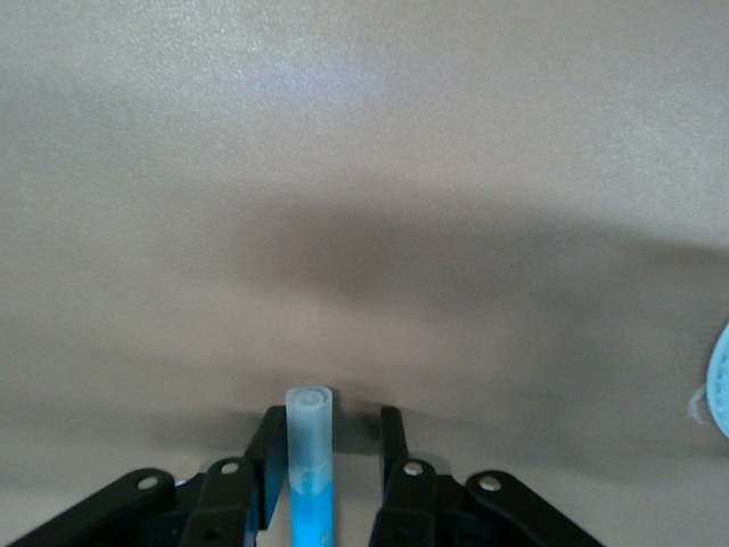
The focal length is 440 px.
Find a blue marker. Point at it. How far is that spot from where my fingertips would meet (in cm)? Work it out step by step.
Where the fingertips would meet: pixel (338, 435), depth ~ 16.4 cm
Blue marker: pixel (310, 501), depth ~ 15.2 cm
Ahead = object depth - fingertip depth = 15.2 - 16.4 = -1.2 cm
Right of the fingertips ~ -0.9 cm
Down from the fingertips ~ 1.9 cm
Straight-line distance = sqrt(ahead**2 + right**2 + down**2) = sqrt((-1.2)**2 + (-0.9)**2 + 1.9**2) = 2.4 cm
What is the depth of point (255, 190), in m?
0.134
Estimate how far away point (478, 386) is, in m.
0.155
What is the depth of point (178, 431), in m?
0.157
